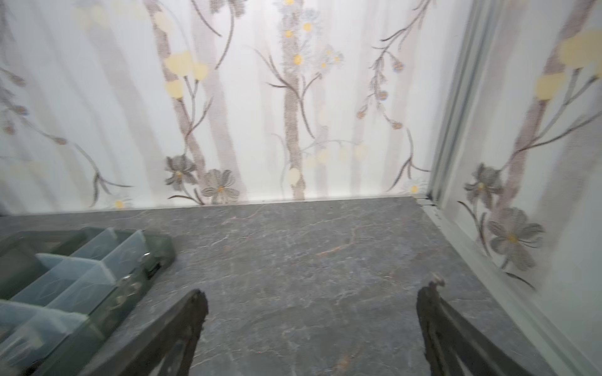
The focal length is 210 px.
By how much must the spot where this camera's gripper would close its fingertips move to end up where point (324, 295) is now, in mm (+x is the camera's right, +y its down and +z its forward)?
(29, 124, 256)

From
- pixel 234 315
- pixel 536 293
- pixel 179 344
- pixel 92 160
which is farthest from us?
pixel 92 160

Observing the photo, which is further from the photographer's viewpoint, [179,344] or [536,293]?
[536,293]

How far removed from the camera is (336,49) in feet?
1.484

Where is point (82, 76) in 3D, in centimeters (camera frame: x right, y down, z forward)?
(-49.3, -21.8, 46.5)

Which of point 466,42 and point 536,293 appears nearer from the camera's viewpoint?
point 536,293

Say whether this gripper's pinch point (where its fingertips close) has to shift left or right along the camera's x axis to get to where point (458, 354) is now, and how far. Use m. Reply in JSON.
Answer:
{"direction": "right", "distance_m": 0.048}

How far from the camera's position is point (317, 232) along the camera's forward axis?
484 millimetres

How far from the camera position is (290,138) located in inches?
20.63

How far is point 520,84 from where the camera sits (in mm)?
376

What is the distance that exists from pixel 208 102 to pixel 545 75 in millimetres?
629

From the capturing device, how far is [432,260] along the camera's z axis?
1.313ft

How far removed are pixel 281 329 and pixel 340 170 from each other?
0.359m

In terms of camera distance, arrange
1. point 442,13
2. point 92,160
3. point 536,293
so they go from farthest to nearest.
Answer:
point 92,160 > point 442,13 > point 536,293

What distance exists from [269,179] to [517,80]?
0.537 meters

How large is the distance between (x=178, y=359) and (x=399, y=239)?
44.7 cm

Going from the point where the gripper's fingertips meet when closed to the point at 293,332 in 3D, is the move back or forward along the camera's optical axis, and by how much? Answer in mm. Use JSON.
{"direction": "forward", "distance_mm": 208}

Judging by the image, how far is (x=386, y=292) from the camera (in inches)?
13.77

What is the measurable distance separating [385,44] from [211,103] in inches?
15.90

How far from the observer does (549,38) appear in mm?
328

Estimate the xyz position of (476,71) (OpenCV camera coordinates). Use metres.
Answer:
(0.362, -0.220, 0.451)

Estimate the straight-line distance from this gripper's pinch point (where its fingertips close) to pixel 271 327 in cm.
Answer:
26.6

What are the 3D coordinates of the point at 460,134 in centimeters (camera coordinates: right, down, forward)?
(36.5, -10.6, 50.1)

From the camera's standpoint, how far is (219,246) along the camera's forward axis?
1.519 ft

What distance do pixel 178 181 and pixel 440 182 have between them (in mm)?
696

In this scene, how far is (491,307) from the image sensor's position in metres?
0.322

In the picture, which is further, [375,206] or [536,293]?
[375,206]
